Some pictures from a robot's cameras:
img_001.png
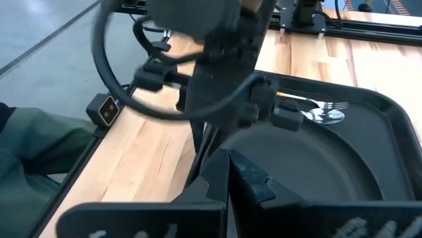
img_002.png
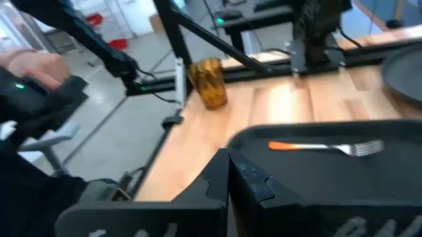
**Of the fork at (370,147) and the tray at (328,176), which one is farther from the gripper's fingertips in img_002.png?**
fork

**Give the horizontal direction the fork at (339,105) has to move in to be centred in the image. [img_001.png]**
left

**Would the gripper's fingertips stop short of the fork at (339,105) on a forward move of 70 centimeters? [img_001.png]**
no

